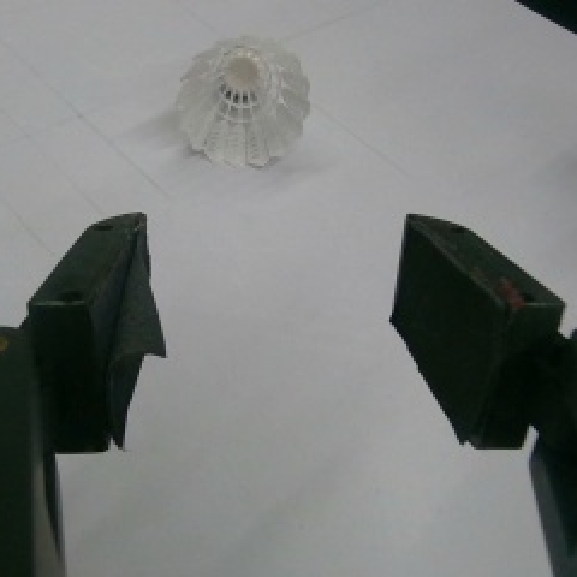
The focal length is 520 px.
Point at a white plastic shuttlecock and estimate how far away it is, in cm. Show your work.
Pixel: (241, 99)
Edges: (179, 100), (306, 100)
Size in pixels = 306 - 179 = 127 px
Real size ≈ 6.1 cm
Depth = focal length * real size / size in pixels = 520 * 6.1 / 127 = 25.0 cm
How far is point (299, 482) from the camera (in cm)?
17.9
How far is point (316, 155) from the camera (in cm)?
28.5
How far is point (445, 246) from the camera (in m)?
0.095
